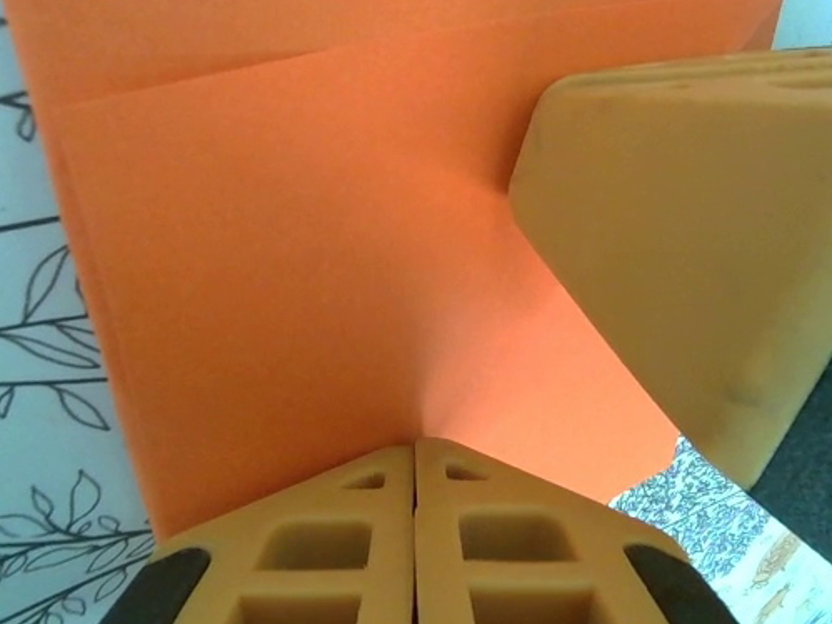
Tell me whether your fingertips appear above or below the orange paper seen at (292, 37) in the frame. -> Below
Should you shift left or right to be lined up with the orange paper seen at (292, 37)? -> Left
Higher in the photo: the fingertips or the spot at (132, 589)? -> The fingertips
